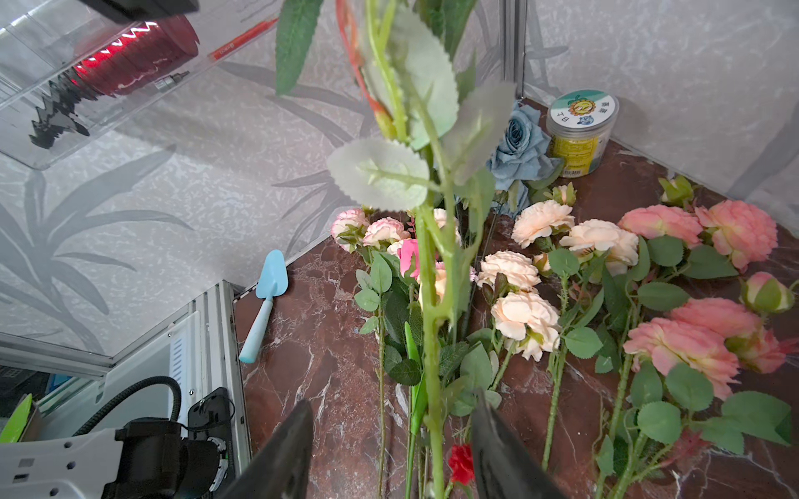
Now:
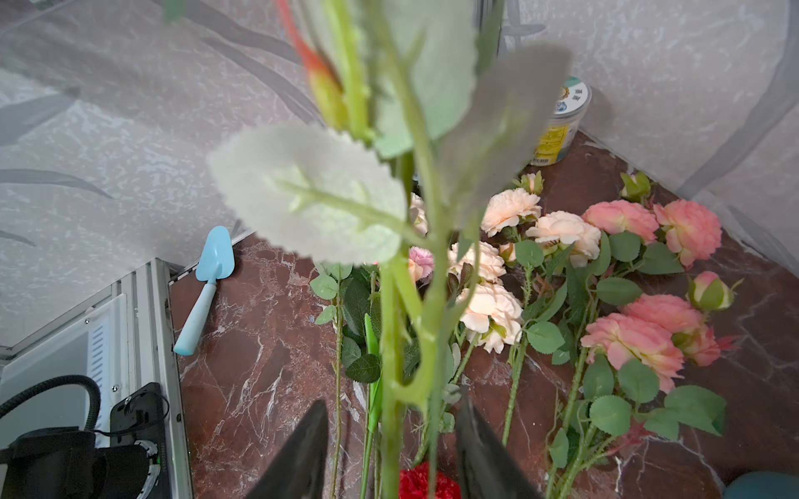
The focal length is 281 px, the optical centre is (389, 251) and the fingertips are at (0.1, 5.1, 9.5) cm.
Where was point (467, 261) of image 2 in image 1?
[500, 271]
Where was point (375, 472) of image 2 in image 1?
[418, 474]
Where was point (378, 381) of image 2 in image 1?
[419, 386]
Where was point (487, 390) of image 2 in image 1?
[527, 398]
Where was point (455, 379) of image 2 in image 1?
[494, 386]
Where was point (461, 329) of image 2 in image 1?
[498, 338]
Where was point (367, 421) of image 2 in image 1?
[409, 425]
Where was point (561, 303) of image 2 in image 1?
[598, 308]
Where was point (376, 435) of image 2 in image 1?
[418, 439]
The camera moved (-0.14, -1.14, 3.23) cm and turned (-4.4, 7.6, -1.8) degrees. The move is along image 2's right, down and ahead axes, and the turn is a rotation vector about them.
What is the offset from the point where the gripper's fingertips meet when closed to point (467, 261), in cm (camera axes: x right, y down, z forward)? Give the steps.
In image 1: (500, 271)
Lens distortion: small
Without the rotation = (500, 271) rotated by (4.4, -7.6, 1.8) degrees = (458, 252)
Shift in x = 458 - 467 = -9 px, too small to triangulate
Depth by eye ≈ 32.7 cm
Right of the camera = (x - centre x) × depth / focal length = (467 - 389) × 32.7 / 281 = 9.1 cm
Down from the camera = (y - centre y) × depth / focal length = (261 - 251) × 32.7 / 281 = 1.2 cm
From the fingertips = (right, down, depth) - fingertips = (9.1, 1.2, 32.7) - (0.1, 5.1, 9.5) = (9.0, -3.9, 23.2) cm
Between the fingers? no
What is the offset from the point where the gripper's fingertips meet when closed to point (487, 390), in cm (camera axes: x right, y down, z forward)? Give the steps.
In image 1: (527, 398)
Lens distortion: small
Without the rotation = (527, 398) rotated by (4.4, -7.6, 1.8) degrees = (476, 368)
Shift in y = 368 - 390 = -22 px
Pixels from centre = 368 - 251 = 117 px
Depth = (focal length × move down - pixels from centre × move ahead) / shift = (281 × (-1.14) - 117 × 3.23) / (-22) = (-320.34 - 377.91) / (-22) = -698.25 / (-22) = 31.7 cm
Right of the camera ≈ 11.0 cm
Down from the camera ≈ 14.7 cm
From the fingertips = (right, down, depth) - fingertips = (11.0, 14.7, 31.7) - (0.1, 5.1, 9.5) = (10.9, 9.6, 22.2) cm
Between the fingers? no
